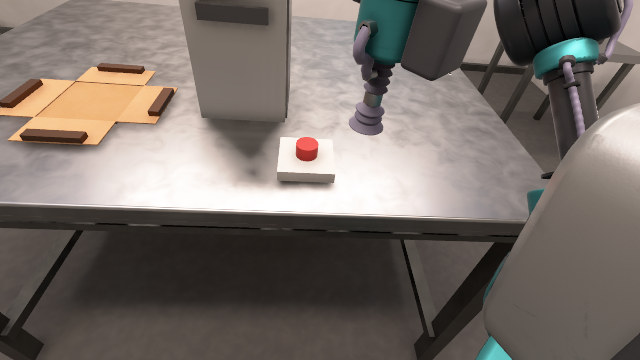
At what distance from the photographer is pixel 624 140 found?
77 millimetres

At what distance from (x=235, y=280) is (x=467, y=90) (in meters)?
1.23

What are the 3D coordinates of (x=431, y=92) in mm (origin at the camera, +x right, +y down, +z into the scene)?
(359, -281, 1016)

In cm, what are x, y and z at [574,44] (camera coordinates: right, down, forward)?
(23.3, -12.4, 29.0)

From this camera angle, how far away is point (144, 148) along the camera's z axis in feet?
2.28

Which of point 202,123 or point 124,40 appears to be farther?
point 124,40

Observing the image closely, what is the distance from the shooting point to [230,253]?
1550mm

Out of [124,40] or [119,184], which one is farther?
[124,40]

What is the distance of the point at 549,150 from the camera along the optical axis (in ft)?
8.07

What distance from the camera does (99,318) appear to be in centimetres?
128.0

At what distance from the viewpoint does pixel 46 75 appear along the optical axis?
884 millimetres

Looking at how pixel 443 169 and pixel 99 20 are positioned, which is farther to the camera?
pixel 99 20

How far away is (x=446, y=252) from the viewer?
1.67 m

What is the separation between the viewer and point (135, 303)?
133.6 centimetres

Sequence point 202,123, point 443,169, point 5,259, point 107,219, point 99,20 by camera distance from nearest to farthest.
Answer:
1. point 107,219
2. point 443,169
3. point 202,123
4. point 99,20
5. point 5,259

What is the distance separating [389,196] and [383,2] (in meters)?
0.53

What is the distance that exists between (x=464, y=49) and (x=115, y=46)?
123.3 centimetres

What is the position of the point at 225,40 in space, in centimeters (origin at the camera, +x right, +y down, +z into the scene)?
(-20.1, -29.7, 67.3)

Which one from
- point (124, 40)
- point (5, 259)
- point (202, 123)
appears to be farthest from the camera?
point (5, 259)

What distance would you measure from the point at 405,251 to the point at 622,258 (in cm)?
138.8

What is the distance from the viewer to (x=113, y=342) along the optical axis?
1221mm

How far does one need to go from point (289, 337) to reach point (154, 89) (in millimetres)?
1041

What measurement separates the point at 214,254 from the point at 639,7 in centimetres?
342.7
